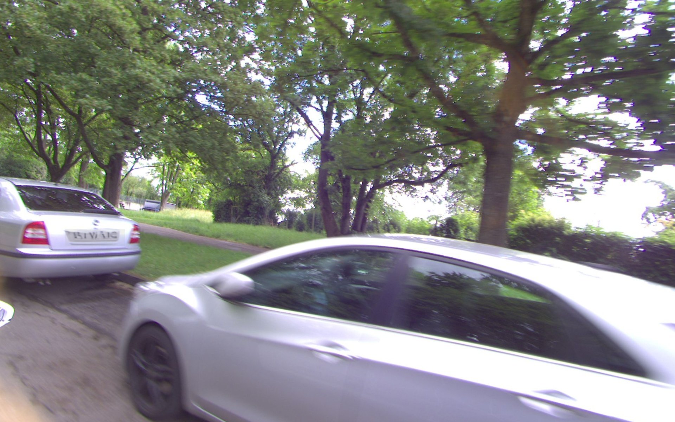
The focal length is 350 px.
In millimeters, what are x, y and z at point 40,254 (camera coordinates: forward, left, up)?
(4132, 3553, -391)

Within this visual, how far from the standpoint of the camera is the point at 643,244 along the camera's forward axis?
1155 cm

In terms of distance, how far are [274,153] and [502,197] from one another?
23007 mm

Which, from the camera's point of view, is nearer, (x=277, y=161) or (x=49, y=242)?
(x=49, y=242)

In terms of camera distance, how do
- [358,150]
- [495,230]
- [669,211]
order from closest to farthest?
[495,230], [358,150], [669,211]

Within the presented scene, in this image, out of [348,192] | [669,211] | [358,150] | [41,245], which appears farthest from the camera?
[669,211]

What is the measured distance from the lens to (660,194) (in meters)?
19.8

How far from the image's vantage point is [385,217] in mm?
24045

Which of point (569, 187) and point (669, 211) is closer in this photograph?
point (569, 187)

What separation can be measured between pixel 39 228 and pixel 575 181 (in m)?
7.48

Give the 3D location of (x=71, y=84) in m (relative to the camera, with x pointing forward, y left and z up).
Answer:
(7.20, 5.56, 2.71)

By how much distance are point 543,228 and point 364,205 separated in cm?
757

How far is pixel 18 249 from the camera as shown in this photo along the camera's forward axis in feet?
13.3

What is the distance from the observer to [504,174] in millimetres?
5378

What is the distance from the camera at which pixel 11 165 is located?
36.4 metres

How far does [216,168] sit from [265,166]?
17.0 meters

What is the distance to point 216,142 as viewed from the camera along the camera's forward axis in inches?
402

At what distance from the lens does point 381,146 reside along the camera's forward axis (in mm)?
7025

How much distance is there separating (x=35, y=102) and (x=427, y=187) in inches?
645

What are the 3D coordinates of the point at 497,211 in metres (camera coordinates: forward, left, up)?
(5.37, -2.45, 0.13)

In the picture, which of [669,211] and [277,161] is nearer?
[669,211]

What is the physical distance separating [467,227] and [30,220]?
1608 cm

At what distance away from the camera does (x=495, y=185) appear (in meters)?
5.43
